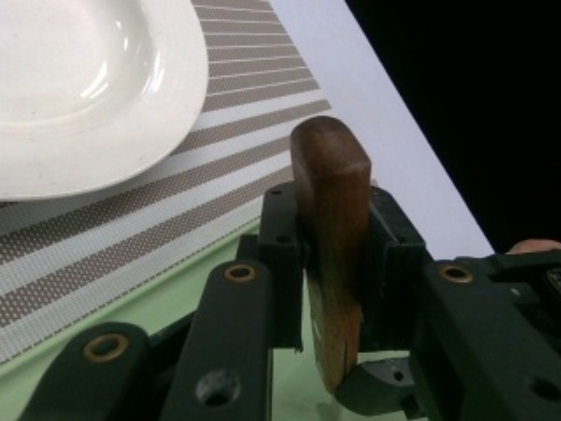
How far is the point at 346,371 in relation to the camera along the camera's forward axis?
11.1 centimetres

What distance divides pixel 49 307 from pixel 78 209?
1.84 inches

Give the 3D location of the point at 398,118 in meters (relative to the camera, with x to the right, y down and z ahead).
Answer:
(0.144, -0.112, 0.460)

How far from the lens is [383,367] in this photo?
0.111 metres

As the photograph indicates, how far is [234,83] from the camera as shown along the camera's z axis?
29.1cm

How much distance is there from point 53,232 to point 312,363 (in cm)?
15.8

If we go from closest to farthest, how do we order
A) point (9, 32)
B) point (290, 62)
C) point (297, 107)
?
point (9, 32), point (297, 107), point (290, 62)

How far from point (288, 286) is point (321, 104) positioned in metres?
0.304

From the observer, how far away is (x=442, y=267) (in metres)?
0.075

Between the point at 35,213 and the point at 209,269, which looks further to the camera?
the point at 209,269

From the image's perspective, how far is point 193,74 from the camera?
0.710 feet

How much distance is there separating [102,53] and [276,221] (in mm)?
182

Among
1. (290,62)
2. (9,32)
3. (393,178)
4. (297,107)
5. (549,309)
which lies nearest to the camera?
(549,309)

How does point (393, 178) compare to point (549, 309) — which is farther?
point (393, 178)

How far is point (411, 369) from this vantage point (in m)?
0.078

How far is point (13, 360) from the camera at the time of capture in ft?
0.446

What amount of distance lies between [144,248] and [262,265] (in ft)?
0.451

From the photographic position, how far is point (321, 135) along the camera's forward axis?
0.080 meters

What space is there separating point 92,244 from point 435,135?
1.865 ft

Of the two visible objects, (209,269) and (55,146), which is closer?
(55,146)

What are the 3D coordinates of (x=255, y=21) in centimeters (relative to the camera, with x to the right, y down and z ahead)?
(-2.3, -17.0, 34.3)

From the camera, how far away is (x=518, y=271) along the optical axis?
16.1cm

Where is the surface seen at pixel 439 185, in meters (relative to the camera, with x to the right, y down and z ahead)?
(0.194, -0.031, 0.462)
